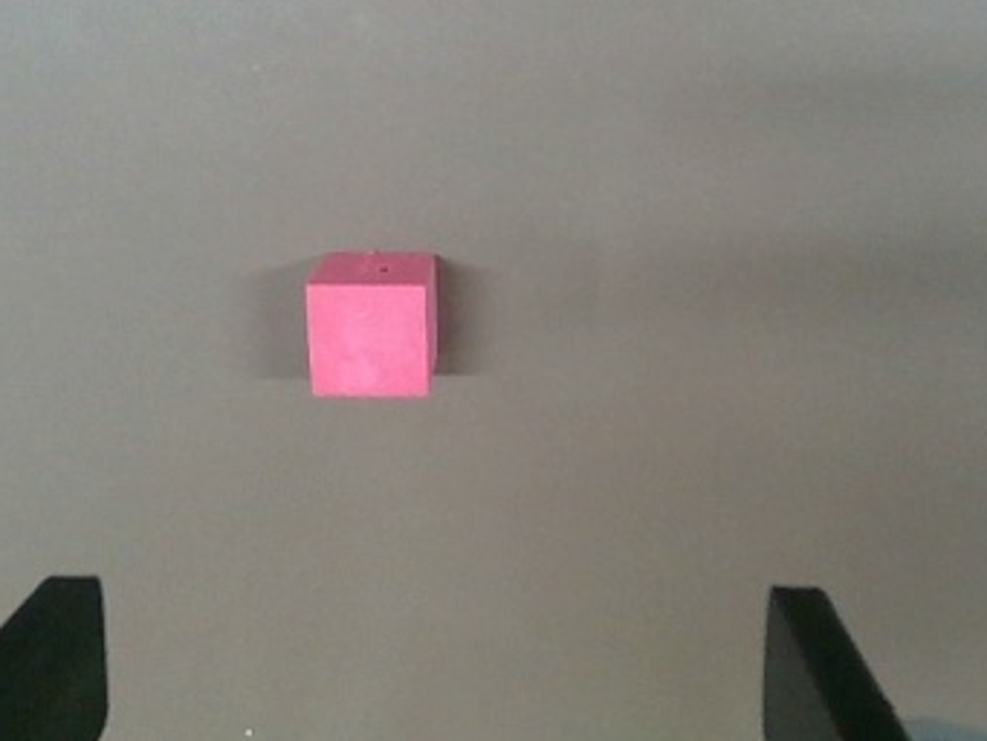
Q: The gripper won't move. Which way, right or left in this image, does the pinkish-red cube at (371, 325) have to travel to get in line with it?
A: right
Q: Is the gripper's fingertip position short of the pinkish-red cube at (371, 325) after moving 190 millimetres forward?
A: yes
